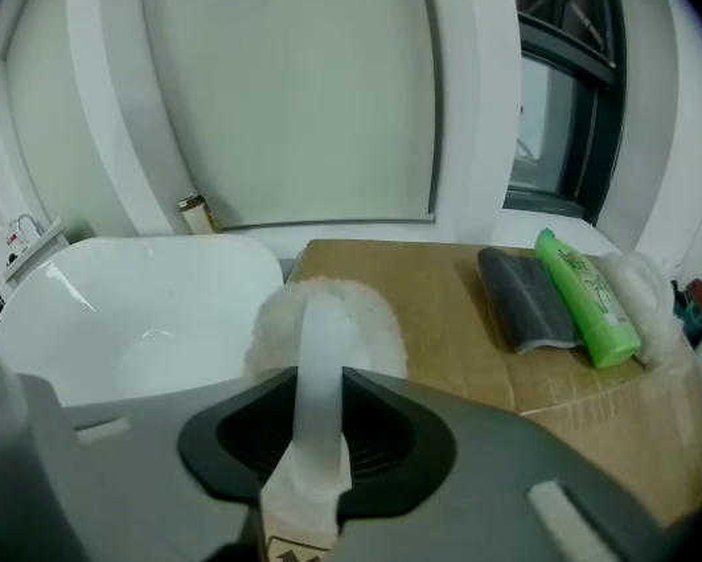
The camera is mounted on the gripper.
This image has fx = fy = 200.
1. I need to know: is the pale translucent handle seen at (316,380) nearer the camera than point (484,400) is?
Yes
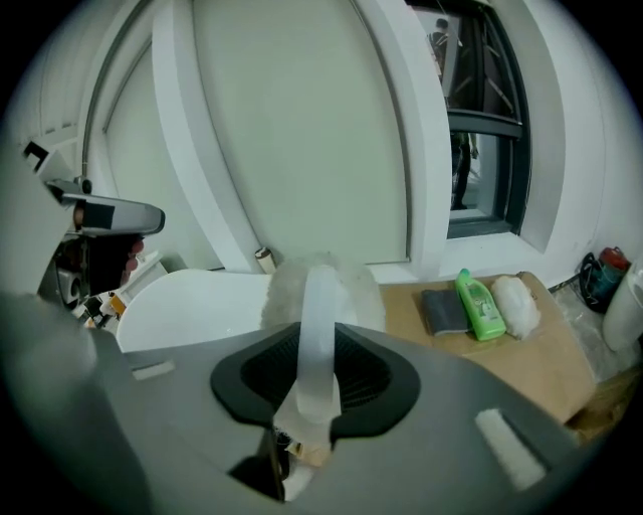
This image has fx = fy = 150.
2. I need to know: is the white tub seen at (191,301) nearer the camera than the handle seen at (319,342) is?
No
